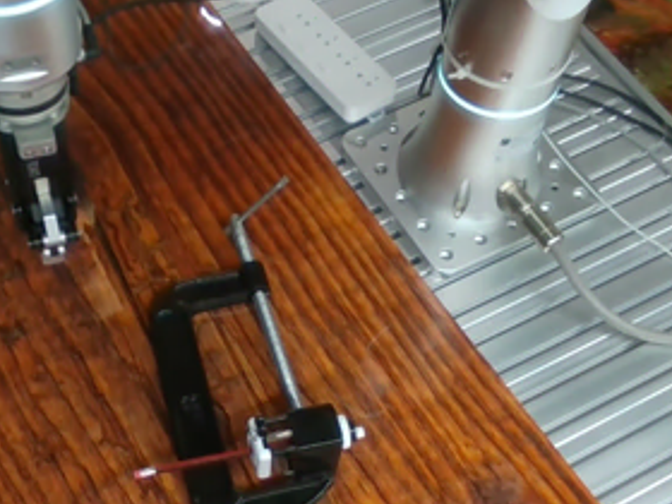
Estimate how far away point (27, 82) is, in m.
0.761
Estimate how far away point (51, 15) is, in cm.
72.6
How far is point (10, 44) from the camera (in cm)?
72.9
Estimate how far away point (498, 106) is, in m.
1.098
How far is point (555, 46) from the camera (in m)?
1.038
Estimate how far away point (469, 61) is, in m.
1.071
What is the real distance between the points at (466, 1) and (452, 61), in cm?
6.9
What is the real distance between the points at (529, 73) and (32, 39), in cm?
53.3
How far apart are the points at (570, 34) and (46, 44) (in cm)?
53.9
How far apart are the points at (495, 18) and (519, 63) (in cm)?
5.5
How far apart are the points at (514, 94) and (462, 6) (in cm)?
10.2
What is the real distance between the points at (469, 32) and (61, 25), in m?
0.466
